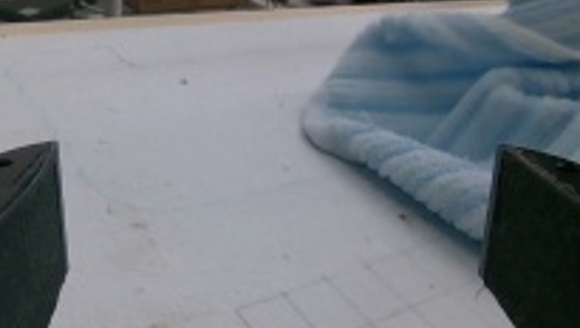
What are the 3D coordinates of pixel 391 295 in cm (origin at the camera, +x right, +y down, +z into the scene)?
(3.6, 4.7, 22.8)

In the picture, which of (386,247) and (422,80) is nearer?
(386,247)

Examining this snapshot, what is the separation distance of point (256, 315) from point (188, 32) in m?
0.276

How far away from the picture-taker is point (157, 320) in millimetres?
194

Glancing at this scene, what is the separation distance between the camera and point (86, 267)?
0.683 ft

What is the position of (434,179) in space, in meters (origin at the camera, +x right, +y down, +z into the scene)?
(0.060, 0.007, 0.272)

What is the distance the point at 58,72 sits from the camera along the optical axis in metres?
0.339

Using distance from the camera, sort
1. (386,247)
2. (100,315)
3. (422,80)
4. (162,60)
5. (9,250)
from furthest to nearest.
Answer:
(162,60) → (422,80) → (386,247) → (100,315) → (9,250)

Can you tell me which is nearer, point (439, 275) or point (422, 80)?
point (439, 275)

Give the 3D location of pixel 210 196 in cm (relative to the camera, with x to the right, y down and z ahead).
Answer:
(-3.4, 1.4, 26.0)

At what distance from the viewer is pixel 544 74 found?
0.314m

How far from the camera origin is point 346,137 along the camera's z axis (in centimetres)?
30.8

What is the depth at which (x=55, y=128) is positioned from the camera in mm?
285

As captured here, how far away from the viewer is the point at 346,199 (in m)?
0.280

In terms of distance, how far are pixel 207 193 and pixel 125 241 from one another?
0.049 m

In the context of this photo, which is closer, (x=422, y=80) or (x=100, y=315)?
(x=100, y=315)

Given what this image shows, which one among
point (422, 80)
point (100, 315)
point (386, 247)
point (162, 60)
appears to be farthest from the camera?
point (162, 60)

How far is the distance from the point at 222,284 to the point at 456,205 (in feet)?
0.351

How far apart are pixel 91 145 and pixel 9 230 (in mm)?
211

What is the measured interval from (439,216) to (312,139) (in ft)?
0.252

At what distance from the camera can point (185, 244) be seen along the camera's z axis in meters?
0.230

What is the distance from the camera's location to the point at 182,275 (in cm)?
21.5

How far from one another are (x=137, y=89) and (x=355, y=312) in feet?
0.616
